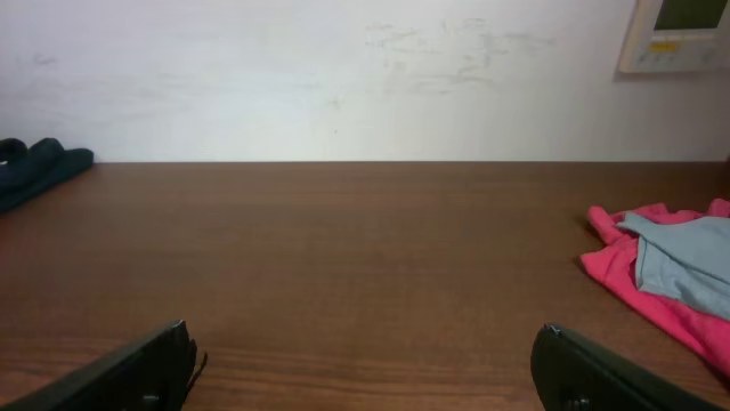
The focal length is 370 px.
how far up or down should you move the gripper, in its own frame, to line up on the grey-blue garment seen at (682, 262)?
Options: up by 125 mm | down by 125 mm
down by 125 mm
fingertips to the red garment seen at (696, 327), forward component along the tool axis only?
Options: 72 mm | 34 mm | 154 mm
154 mm
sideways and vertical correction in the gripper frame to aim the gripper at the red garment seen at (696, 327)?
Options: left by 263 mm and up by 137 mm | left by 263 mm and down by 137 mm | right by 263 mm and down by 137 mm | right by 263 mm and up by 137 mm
right by 263 mm and down by 137 mm
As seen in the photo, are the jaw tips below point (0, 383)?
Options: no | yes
no
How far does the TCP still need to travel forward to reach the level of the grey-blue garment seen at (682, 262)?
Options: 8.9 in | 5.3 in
8.9 in
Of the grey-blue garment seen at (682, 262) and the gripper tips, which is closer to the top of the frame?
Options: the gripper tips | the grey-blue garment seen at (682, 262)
the grey-blue garment seen at (682, 262)
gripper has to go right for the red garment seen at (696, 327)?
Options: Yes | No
Yes
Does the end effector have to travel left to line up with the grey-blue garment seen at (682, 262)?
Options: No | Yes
No
